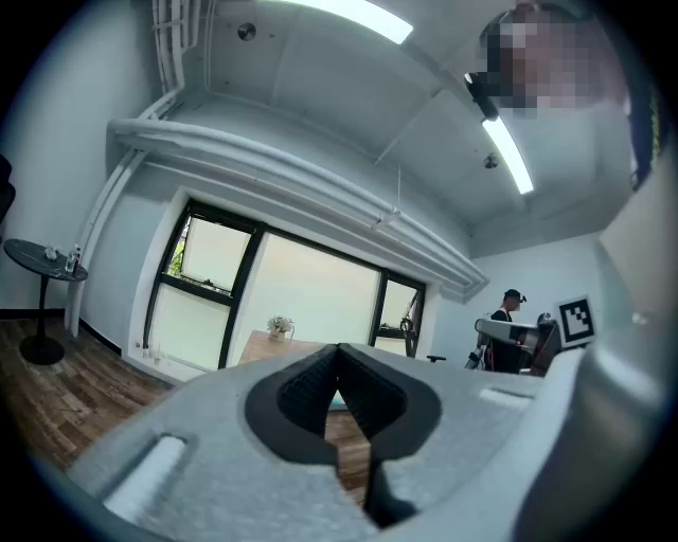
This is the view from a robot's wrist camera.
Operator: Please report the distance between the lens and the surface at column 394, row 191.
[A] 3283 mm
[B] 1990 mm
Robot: [B]
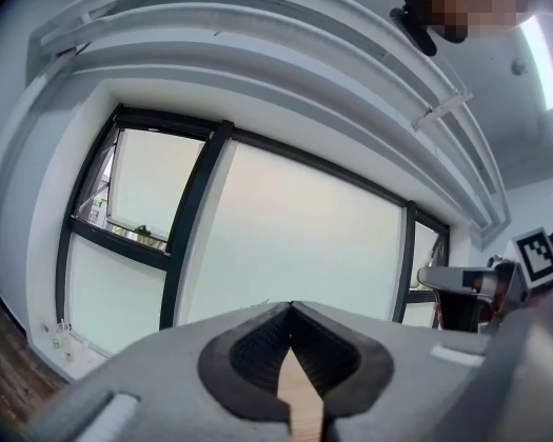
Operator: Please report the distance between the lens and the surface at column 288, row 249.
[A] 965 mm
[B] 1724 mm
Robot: [A]
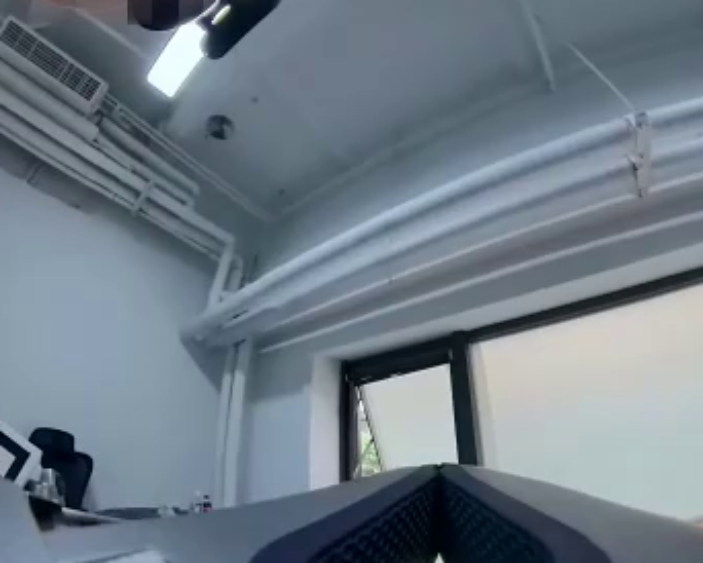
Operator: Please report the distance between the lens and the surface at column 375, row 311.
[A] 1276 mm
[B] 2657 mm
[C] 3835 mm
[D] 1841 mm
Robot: [D]
